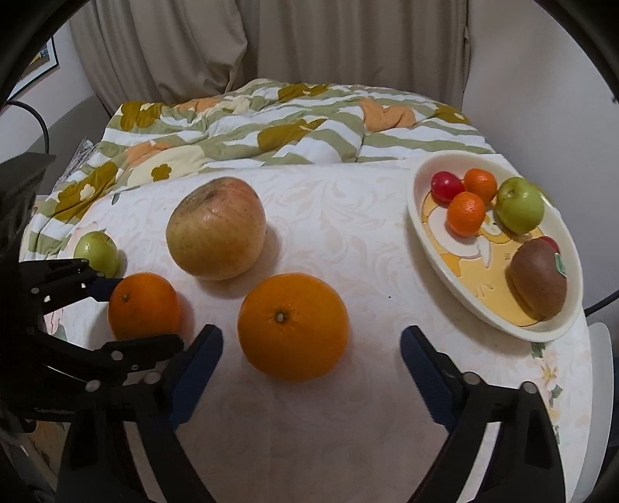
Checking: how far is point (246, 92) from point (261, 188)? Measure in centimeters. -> Approx. 96.7 centimeters.
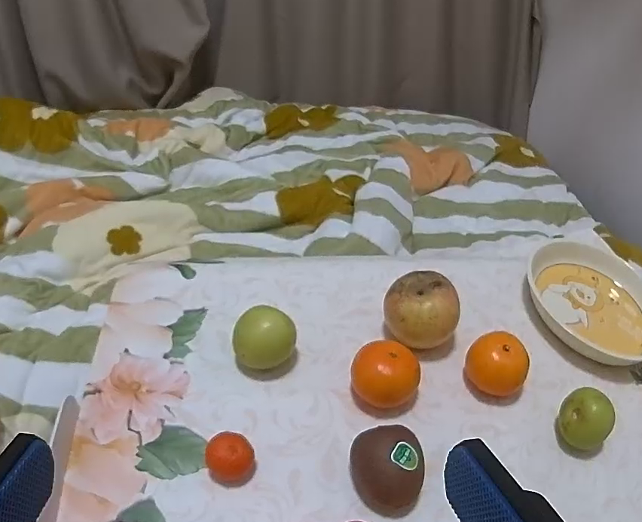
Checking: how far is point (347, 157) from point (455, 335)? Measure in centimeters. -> Approx. 74.8 centimeters.
